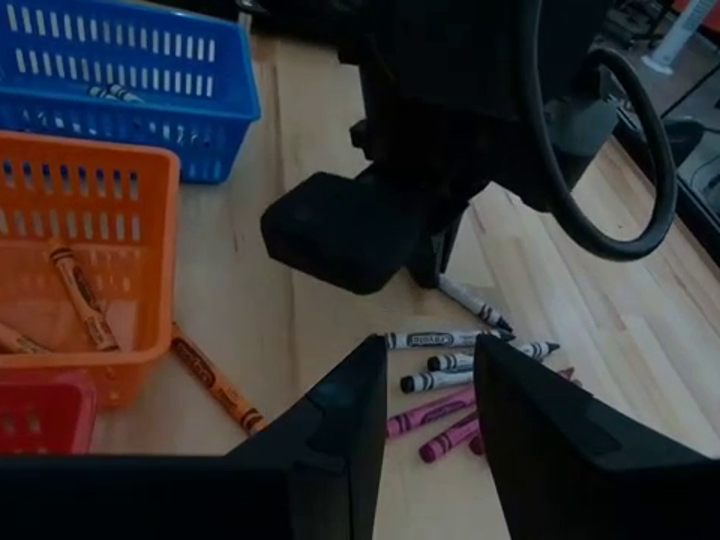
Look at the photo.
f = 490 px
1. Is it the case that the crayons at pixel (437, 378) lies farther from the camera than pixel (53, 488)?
yes
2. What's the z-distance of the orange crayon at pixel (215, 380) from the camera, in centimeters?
The depth is 21.7 centimeters.
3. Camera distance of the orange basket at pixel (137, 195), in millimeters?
It's about 239 millimeters away.
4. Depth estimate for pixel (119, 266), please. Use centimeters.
It's about 24.7 centimeters away.
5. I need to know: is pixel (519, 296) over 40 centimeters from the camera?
no
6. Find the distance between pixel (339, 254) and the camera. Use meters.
Looks like 0.194 meters.
